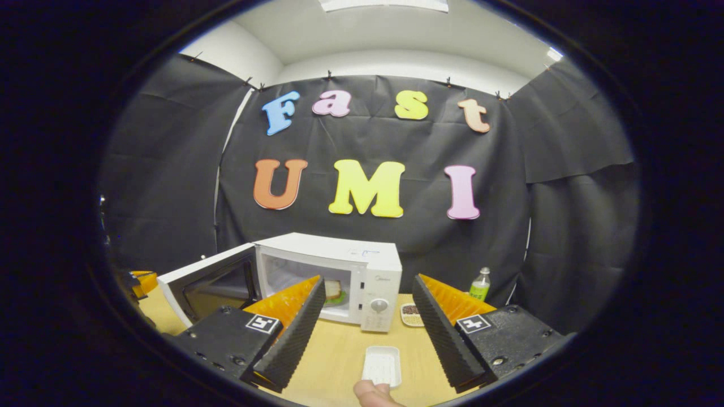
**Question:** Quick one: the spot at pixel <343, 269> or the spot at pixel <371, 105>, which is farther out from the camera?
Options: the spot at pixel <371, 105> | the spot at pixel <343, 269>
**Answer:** the spot at pixel <371, 105>

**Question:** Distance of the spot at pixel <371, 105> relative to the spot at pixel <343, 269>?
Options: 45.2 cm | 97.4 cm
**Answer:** 97.4 cm

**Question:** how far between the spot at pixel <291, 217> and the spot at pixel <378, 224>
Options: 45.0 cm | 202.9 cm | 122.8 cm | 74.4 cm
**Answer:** 45.0 cm

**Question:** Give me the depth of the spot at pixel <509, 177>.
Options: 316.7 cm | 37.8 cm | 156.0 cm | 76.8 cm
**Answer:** 76.8 cm

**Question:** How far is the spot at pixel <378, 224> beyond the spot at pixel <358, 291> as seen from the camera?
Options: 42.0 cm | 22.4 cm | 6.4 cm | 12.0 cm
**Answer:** 42.0 cm

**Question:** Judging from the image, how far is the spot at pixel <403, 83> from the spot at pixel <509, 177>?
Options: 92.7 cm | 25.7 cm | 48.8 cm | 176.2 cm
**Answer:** 92.7 cm

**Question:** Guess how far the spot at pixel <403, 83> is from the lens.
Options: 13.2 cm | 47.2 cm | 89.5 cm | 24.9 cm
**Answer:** 89.5 cm

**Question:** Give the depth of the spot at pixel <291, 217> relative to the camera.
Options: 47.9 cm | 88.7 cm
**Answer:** 88.7 cm

